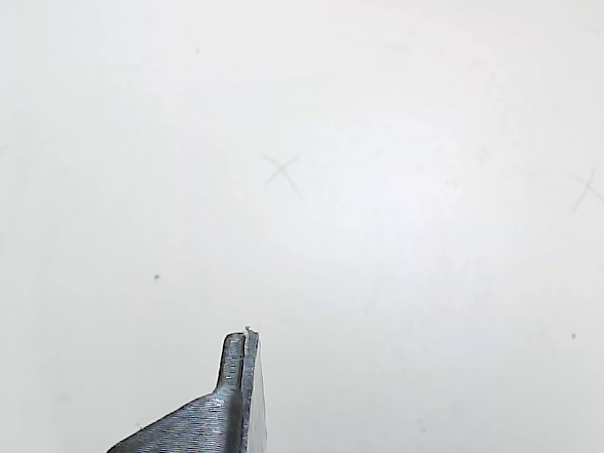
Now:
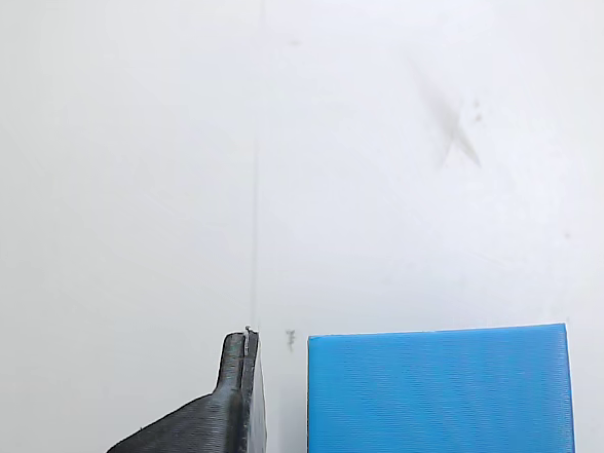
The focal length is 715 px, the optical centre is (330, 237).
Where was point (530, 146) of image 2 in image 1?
out of view
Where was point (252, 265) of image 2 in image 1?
out of view
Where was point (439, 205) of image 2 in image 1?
out of view
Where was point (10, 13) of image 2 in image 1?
out of view
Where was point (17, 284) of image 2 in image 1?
out of view
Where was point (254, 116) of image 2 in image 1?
out of view
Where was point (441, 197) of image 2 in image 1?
out of view
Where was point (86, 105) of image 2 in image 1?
out of view
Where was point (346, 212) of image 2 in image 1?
out of view
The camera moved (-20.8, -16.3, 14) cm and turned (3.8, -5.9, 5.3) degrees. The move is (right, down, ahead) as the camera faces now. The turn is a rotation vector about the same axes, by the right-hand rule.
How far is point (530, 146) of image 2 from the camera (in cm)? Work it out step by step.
In image 1: out of view, so can't triangulate
Estimated depth ≈ 20.8 cm
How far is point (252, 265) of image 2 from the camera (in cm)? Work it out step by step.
In image 1: out of view, so can't triangulate
Estimated depth ≈ 19.7 cm
